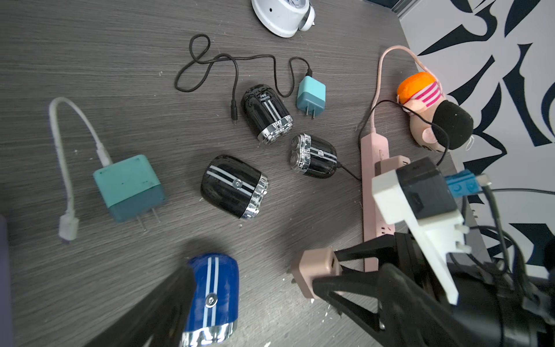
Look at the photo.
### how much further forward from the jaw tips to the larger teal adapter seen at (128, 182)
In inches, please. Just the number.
3.3

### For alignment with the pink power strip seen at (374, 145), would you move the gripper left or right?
right

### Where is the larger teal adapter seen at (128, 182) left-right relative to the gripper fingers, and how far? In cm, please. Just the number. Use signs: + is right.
-13.5

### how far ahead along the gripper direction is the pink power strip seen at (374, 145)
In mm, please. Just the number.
252

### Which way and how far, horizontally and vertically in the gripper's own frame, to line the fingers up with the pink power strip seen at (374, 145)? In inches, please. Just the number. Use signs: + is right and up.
[6.2, -1.3]

